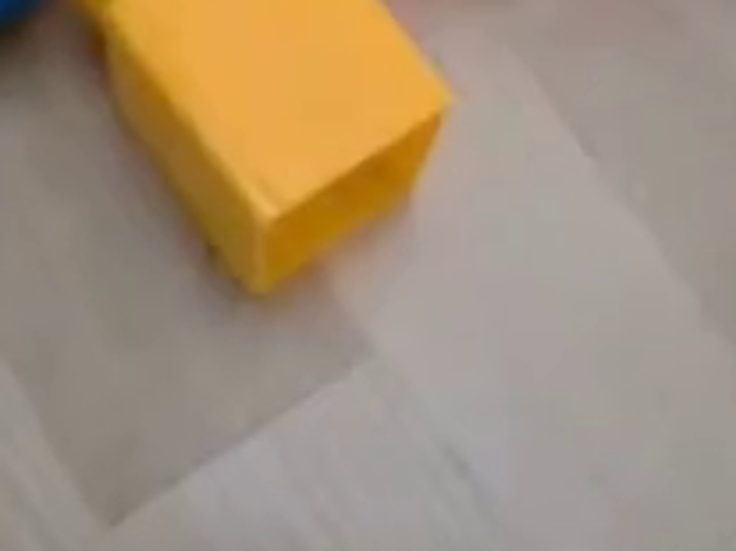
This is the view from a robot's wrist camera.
Say which is more distant from the camera: the point at x=645, y=76 or the point at x=40, y=446.
Answer:
point at x=645, y=76
I'd like to know the distance between the point at x=40, y=446 and the point at x=400, y=485. Report lengths in metres.
Answer:
0.053
Give me the depth of the point at x=659, y=463. Report lengths in metres.
Answer:
0.176
Tell me how far into the scene the point at x=400, y=485 sits, measured from the camera. Report lengths in metres.
Answer:
0.169
The point at x=293, y=225 is less than 0.08 m from camera, true? Write 1 for yes and 0 for no.
Answer:
0
